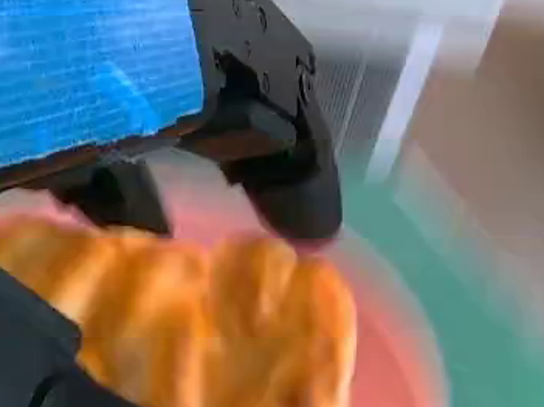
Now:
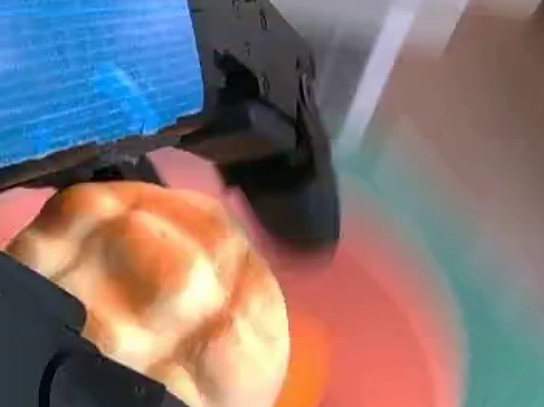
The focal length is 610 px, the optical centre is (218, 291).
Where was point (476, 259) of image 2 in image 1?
[493, 289]
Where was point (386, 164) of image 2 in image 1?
[399, 189]
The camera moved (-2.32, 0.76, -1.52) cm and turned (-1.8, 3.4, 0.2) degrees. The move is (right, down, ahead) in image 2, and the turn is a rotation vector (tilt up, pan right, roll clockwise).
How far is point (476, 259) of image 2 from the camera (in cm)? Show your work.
Match in image 1: (493, 289)
Lens distortion: small
With the camera's turn undone = (493, 289) rotated by (1.8, -3.4, -0.2) degrees = (451, 269)
Disparity in x = 451 − 476 = -25 px
Pixels from centre = 451 − 218 = 233 px
Depth = (focal length × move right − pixels from centre × move ahead) ÷ disparity = (610 × (-2.32) − 233 × (-1.52)) ÷ (-25) = (-1415.2 − (-354.16)) ÷ (-25) = -1061.04 ÷ (-25) = 42.4 cm
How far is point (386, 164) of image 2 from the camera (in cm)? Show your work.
Match in image 1: (399, 189)
Lens distortion: small
With the camera's turn undone = (399, 189) rotated by (1.8, -3.4, -0.2) degrees = (361, 170)
Disparity in x = 361 − 386 = -25 px
Pixels from centre = 361 − 218 = 143 px
Depth = (focal length × move right − pixels from centre × move ahead) ÷ disparity = (610 × (-2.32) − 143 × (-1.52)) ÷ (-25) = (-1415.2 − (-217.36)) ÷ (-25) = -1197.84 ÷ (-25) = 47.9 cm
